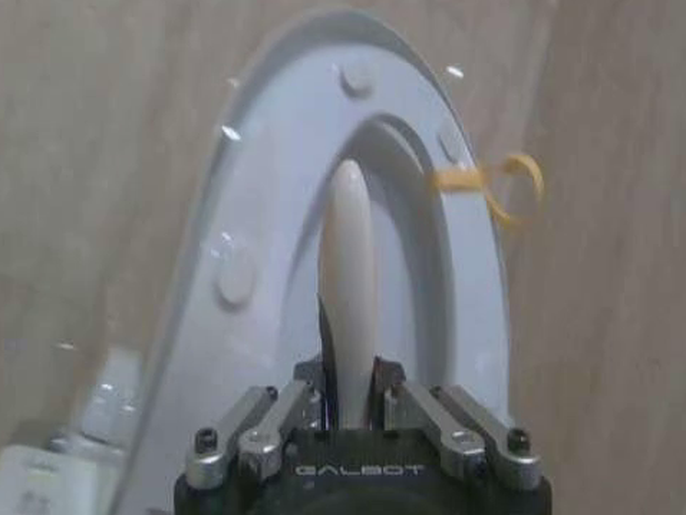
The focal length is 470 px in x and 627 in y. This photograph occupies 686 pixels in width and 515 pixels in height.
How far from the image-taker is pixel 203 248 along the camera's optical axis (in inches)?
15.21

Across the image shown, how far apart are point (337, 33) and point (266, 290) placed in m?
0.243

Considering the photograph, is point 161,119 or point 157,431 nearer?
point 157,431

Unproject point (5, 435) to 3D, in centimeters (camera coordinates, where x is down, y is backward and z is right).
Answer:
(16.9, -57.9, -43.0)

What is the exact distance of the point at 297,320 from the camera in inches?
19.25

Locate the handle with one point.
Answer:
(350, 260)

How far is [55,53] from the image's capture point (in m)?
0.596

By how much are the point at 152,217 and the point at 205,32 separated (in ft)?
0.737

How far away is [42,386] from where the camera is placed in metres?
0.598

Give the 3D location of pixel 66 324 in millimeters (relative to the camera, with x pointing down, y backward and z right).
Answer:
(68, -610, -370)

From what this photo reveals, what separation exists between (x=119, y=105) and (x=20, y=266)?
20.4 cm

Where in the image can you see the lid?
(284,253)

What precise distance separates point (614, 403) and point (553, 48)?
59.5 centimetres

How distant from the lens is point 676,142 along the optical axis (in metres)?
0.766

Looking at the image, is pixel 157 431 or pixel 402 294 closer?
pixel 157 431

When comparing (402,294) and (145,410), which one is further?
(402,294)

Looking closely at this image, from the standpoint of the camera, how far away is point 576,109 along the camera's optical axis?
953 millimetres

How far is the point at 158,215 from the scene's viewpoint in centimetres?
67.0

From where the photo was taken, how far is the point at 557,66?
1.027 meters
